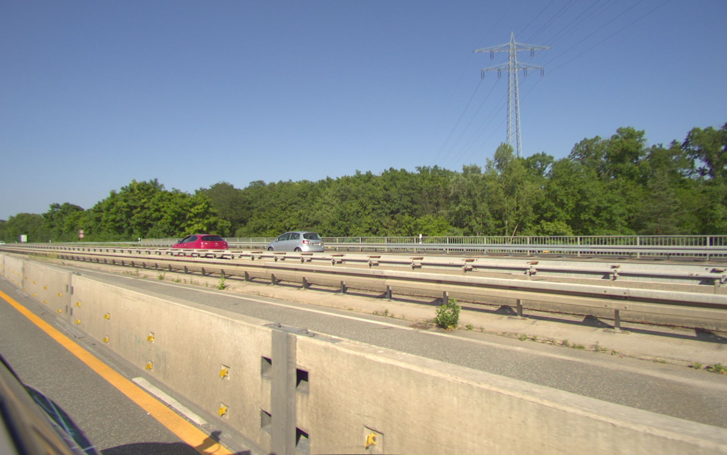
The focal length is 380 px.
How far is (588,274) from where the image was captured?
22.8ft

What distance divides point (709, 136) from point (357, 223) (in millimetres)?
48818

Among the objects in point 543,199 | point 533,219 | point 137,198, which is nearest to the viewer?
point 533,219

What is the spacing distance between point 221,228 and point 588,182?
2012 inches

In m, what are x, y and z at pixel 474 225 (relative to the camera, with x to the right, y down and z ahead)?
(13.43, -0.03, 43.62)

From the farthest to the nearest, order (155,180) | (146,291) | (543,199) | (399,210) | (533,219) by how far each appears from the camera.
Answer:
(155,180) > (399,210) > (543,199) > (533,219) > (146,291)

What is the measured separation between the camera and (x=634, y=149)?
175 ft

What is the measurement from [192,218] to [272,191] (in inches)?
865

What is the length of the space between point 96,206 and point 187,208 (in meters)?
29.4

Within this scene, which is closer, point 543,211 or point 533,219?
point 533,219

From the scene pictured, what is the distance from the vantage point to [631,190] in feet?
150

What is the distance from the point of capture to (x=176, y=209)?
5657 cm

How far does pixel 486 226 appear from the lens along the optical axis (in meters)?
44.2

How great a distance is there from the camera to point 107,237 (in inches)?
2785

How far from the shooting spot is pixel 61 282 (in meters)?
6.67

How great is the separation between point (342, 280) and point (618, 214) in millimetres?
44016

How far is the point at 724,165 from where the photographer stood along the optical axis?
53450mm

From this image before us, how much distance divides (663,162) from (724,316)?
6230 centimetres

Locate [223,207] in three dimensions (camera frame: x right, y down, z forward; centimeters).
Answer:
(-2552, -338, 7180)

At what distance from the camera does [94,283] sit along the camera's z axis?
13.2 meters

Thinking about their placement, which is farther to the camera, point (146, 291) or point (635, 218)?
point (635, 218)

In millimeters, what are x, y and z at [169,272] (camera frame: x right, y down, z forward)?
(-7388, 1762, 14844)

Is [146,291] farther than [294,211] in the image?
No
